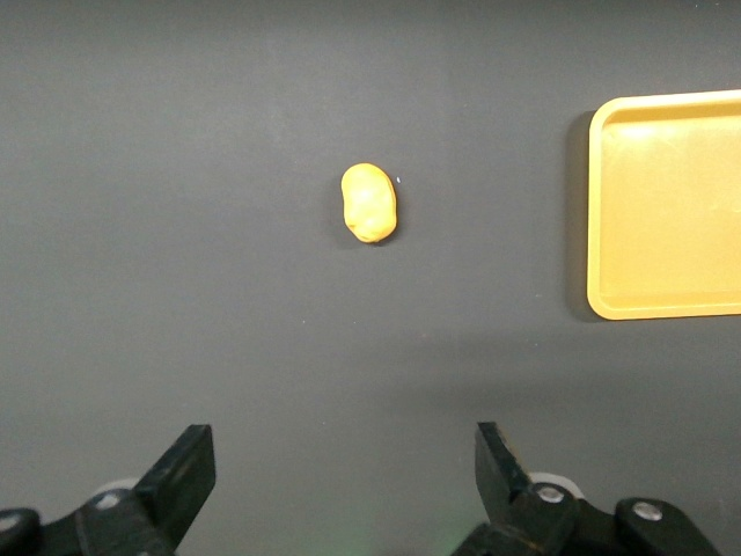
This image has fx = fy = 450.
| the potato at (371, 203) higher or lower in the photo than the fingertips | higher |
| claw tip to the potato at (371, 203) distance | 15.3 in |
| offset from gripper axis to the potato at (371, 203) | right by 0.2 in / up by 4.8 in |
